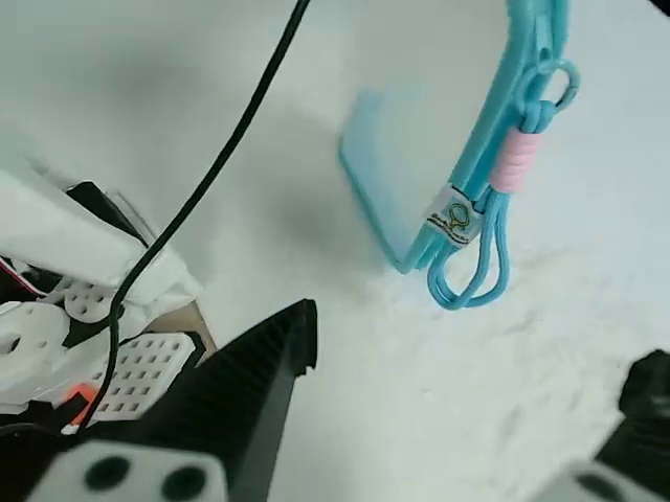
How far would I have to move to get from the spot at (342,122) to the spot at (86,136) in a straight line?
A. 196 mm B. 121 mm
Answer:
A
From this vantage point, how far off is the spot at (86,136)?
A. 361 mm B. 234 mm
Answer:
A
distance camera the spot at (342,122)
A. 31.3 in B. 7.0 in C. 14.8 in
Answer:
C
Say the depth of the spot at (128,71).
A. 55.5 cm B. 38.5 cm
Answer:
B
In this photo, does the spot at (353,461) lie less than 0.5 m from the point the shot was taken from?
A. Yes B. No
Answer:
A
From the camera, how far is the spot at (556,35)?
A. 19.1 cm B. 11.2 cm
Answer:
A
